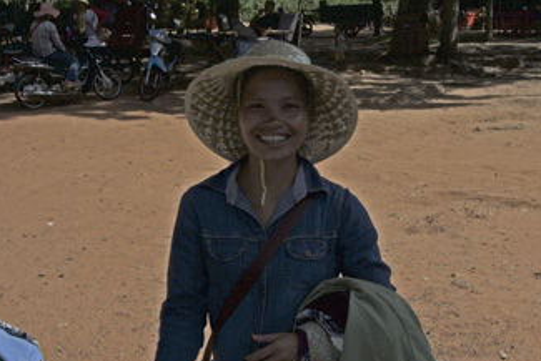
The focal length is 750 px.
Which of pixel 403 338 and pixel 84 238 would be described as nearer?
pixel 403 338

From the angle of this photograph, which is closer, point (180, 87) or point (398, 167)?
point (398, 167)

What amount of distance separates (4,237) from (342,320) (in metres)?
5.13

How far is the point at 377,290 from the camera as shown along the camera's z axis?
1.79m

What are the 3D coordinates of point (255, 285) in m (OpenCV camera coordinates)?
(-0.04, 0.27, 1.95)

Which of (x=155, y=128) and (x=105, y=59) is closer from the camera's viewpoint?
(x=155, y=128)

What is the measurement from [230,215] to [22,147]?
8.61m

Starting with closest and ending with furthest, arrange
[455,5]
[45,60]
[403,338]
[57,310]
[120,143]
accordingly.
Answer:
[403,338]
[57,310]
[120,143]
[45,60]
[455,5]

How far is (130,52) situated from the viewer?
1635 cm

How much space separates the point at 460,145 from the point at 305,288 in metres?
8.24

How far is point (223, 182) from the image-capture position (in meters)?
2.06

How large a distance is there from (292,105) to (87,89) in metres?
13.0

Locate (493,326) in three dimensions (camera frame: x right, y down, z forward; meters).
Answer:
(1.33, 0.87, 4.47)

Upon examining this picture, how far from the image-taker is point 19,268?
219 inches

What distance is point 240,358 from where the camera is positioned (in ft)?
6.33

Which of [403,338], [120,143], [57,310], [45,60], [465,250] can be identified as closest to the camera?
[403,338]

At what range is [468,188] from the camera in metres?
7.60

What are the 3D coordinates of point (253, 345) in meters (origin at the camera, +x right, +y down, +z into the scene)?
(-0.04, 0.42, 1.92)

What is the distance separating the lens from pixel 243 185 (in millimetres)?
2093

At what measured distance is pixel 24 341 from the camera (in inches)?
67.8

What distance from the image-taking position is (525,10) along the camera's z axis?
31.2 meters

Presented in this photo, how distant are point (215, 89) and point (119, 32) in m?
14.8

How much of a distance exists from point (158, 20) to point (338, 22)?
37.9 ft
